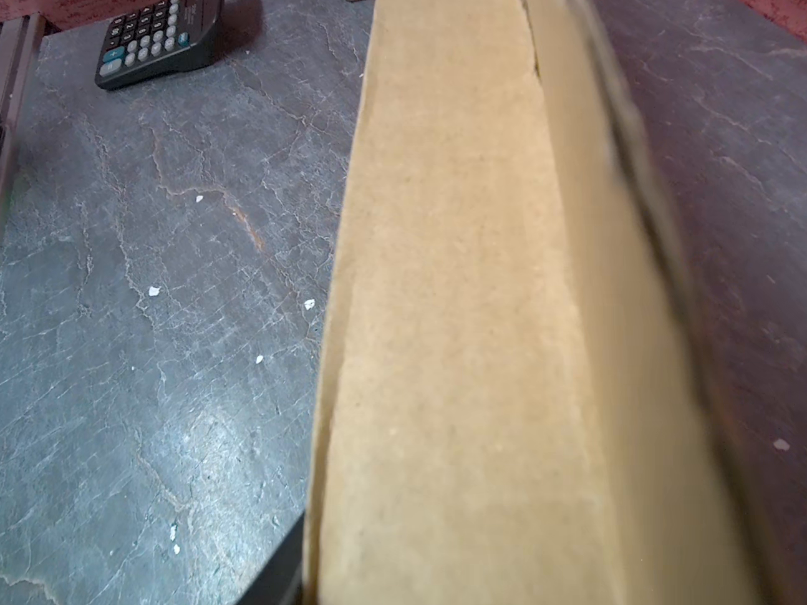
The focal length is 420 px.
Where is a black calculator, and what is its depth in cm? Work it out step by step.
Pixel: (158, 40)
Edges: (95, 76), (222, 8)
Span in pixels = √((222 − 95)² + (76 − 8)²) = 144 px
Physical span ≈ 14.2 cm
Distance = focal length × physical span / span in pixels = 420 × 14.2 / 144 = 41.4 cm
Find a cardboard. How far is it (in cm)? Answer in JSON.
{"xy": [527, 498], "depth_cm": 6.6}
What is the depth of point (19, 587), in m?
0.212
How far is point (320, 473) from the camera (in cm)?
6.8
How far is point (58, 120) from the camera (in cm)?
40.8
